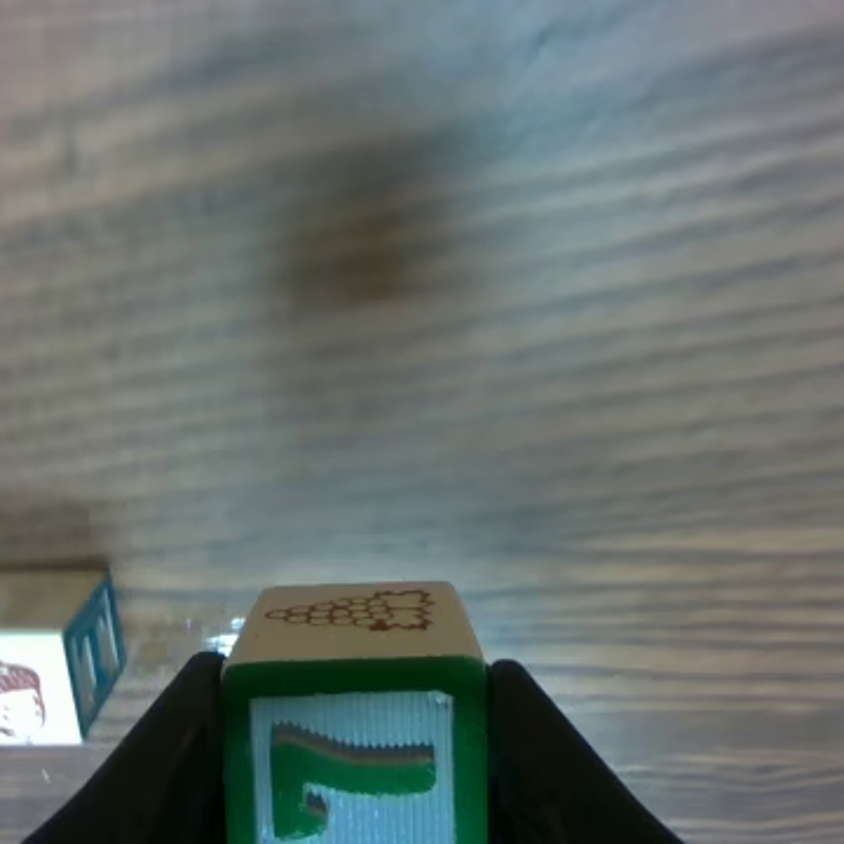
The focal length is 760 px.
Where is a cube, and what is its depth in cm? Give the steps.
Location: (355, 711)
Edge pixels: (226, 713), (484, 713)
Size in pixels = 484 − 226 = 258 px
True size ≈ 2.8 cm
Distance from the camera = focal length × true size / size in pixels = 760 × 2.8 / 258 = 8.2 cm
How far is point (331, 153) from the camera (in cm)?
16.3
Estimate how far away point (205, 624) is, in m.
0.199
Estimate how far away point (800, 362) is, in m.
0.175
